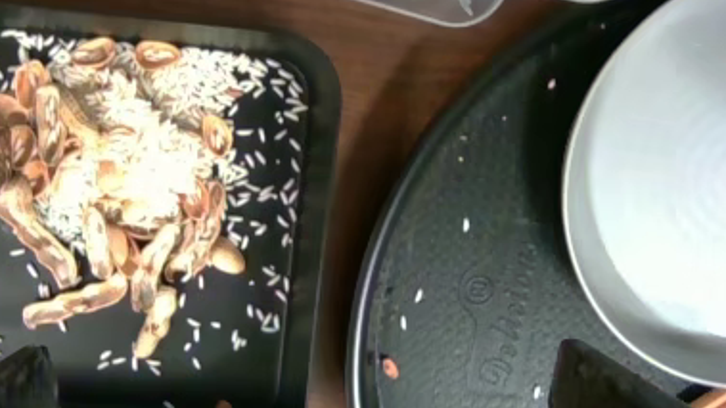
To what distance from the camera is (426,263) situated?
0.951ft

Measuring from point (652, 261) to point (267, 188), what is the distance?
0.18 meters

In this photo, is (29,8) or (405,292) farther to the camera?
(405,292)

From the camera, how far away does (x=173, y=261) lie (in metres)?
0.27

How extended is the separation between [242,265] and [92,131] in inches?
3.38

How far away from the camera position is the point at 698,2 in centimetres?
27.4

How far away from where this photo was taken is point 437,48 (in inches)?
10.72

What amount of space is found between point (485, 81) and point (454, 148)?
0.03 m

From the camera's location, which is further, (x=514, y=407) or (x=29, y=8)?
(x=514, y=407)

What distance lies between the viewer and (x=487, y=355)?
30.4 centimetres

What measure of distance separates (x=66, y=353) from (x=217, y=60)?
148 millimetres

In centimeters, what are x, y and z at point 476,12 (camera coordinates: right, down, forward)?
(4.7, -8.1, 26.2)

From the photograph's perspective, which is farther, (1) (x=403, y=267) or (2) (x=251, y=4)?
(1) (x=403, y=267)

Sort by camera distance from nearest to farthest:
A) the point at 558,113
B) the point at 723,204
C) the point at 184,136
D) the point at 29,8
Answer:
the point at 29,8 < the point at 184,136 < the point at 558,113 < the point at 723,204

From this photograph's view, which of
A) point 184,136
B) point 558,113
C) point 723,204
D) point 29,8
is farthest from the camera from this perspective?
point 723,204

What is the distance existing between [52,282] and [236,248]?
0.08 m

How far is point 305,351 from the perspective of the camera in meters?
0.28

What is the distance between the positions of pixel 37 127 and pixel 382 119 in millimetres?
147

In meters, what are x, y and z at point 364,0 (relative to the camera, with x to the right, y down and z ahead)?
(0.001, -0.085, 0.255)

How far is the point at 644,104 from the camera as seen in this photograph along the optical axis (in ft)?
0.94

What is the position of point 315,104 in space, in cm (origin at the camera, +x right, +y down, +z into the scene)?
(-2.1, -4.3, 26.5)

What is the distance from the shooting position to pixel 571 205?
0.948ft

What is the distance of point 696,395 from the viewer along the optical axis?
325mm
